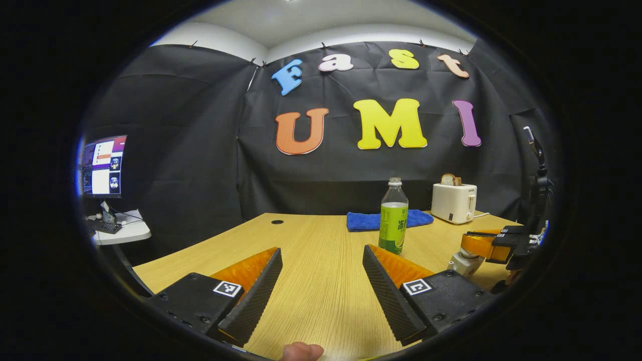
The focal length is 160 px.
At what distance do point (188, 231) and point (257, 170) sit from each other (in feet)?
1.73

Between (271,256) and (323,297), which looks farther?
(323,297)

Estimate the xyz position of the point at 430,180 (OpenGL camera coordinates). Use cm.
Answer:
(50.6, 1.8, -62.1)

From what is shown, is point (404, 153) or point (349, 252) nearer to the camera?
point (349, 252)

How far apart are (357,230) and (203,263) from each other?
1.524ft

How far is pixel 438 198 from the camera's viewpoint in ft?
1.76

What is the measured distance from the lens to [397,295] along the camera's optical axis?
62 millimetres

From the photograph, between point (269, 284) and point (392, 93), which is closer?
point (269, 284)

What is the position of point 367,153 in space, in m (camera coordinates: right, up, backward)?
(0.205, 0.155, -0.683)

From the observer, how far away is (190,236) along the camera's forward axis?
0.54 m

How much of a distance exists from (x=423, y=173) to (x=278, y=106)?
88.2 centimetres

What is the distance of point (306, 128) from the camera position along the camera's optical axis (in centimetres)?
76.1

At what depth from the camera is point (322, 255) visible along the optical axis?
339 millimetres

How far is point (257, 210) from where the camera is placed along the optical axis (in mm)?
814

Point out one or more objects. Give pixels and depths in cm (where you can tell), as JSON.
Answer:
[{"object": "bottle", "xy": [393, 220], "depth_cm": 28.9}, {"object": "monitor", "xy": [103, 165]}, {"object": "small white teapot", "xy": [461, 262]}, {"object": "wooden table", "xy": [311, 296], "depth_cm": 19.5}]

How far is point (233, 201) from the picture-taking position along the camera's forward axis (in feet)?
2.54

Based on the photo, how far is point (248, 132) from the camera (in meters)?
0.82

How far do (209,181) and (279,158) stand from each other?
1.286 feet
